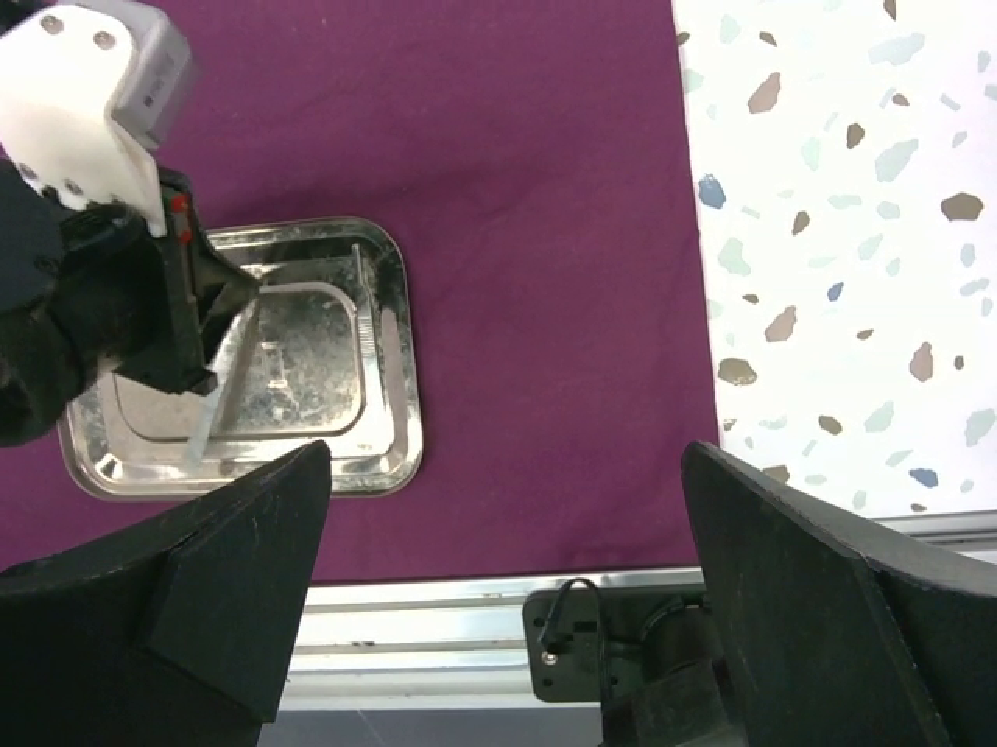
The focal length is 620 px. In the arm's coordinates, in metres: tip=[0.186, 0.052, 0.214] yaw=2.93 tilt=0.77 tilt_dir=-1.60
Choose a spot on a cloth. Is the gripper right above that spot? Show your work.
Cloth: pixel (507, 133)
Spot straight below the gripper: (570, 369)
Offset right in the picture ~ -0.035 m
Offset up in the picture ~ 0.130 m
Picture right, in the arm's axes = (cos(yaw), sin(yaw)) = (cos(2.93), sin(2.93)) = (-0.978, 0.210)
Picture up, in the arm's axes = (-sin(yaw), cos(yaw)) = (-0.210, -0.978)
Move = offset right * picture right + offset up * picture up = -0.035 * (-0.978, 0.210) + 0.130 * (-0.210, -0.978) = (0.007, -0.134) m
Goal = tip + move = (0.186, 0.052) + (0.007, -0.134) = (0.193, -0.082) m
Distance to move = sqrt(0.007**2 + (-0.134)**2) = 0.134 m
Lined up (within 0.02 m)? 0.134 >= 0.02, so no
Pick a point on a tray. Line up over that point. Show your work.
Tray: pixel (313, 364)
Spot straight below the gripper: (570, 369)
Offset right in the picture ~ -0.155 m
Offset up in the picture ~ 0.001 m
Picture right, in the arm's axes = (cos(yaw), sin(yaw)) = (cos(2.93), sin(2.93)) = (-0.978, 0.210)
Picture up, in the arm's axes = (-sin(yaw), cos(yaw)) = (-0.210, -0.978)
Move = offset right * picture right + offset up * picture up = -0.155 * (-0.978, 0.210) + 0.001 * (-0.210, -0.978) = (0.151, -0.034) m
Goal = tip + move = (0.186, 0.052) + (0.151, -0.034) = (0.337, 0.018) m
Distance to move = sqrt(0.151**2 + (-0.034)**2) = 0.155 m
Lined up before the move (within 0.02 m)? 0.155 >= 0.02, so no
